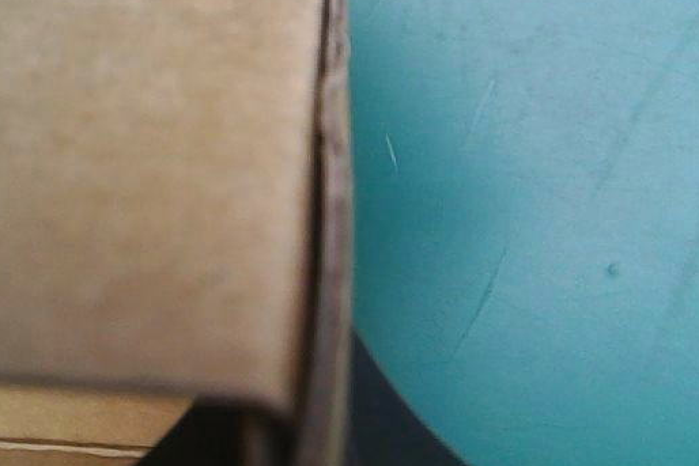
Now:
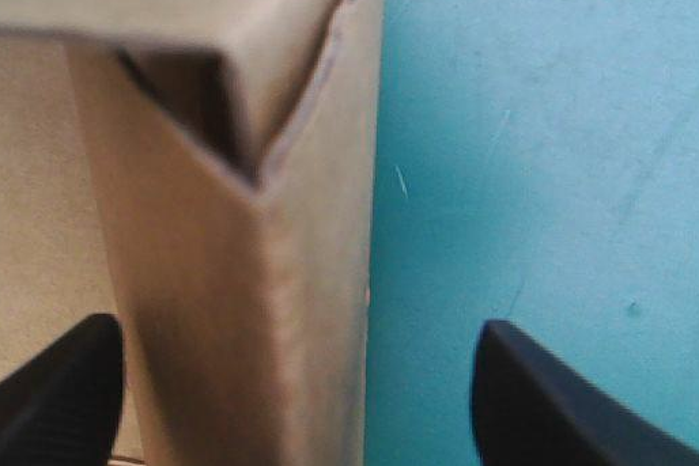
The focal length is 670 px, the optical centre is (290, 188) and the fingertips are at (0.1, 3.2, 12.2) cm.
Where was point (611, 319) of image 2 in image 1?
[590, 280]
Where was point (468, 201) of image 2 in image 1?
[453, 169]
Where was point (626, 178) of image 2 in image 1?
[603, 144]
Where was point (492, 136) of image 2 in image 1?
[477, 107]
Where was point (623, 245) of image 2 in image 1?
[601, 209]
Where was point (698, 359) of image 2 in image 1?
[673, 317]
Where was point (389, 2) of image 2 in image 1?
out of view
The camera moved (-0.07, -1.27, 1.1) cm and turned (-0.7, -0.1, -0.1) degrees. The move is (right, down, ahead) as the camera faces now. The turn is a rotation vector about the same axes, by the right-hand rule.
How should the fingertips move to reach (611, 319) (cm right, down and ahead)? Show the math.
Match in image 1: (590, 280)
Lens distortion: small
With the camera's turn undone = (590, 280) rotated by (0.7, 0.1, 0.1) degrees = (591, 272)
Disparity in y = 272 - 319 = -47 px
Pixels from centre = 272 - 188 = 84 px
Depth = (focal length * move down - pixels from centre * move ahead) / disparity = (670 * (-1.27) - 84 * 1.1) / (-47) = (-850.9 - 92.4) / (-47) = -943.3 / (-47) = 20.1 cm
Right of the camera = (x - centre x) * depth / focal length = (611 - 290) * 20.1 / 670 = 9.6 cm
Down from the camera = (y - centre y) * depth / focal length = (319 - 188) * 20.1 / 670 = 3.9 cm
From the fingertips = (right, down, depth) - fingertips = (9.6, 3.9, 20.1) - (0.1, 3.2, 12.2) = (9.5, 0.7, 7.9) cm
Between the fingers? no
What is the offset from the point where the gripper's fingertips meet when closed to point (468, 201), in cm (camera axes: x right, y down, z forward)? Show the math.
Match in image 1: (453, 169)
Lens distortion: small
With the camera's turn undone = (453, 169) rotated by (0.7, 0.1, 0.1) degrees = (454, 161)
Disparity in y = 161 - 201 = -40 px
Pixels from centre = 161 - 188 = -27 px
Depth = (focal length * move down - pixels from centre * move ahead) / disparity = (670 * (-1.27) - (-27) * 1.1) / (-40) = (-850.9 - (-29.7)) / (-40) = -821.2 / (-40) = 20.5 cm
Right of the camera = (x - centre x) * depth / focal length = (468 - 290) * 20.5 / 670 = 5.4 cm
Down from the camera = (y - centre y) * depth / focal length = (201 - 188) * 20.5 / 670 = 0.4 cm
From the fingertips = (right, down, depth) - fingertips = (5.4, 0.4, 20.5) - (0.1, 3.2, 12.2) = (5.3, -2.8, 8.3) cm
Between the fingers? no
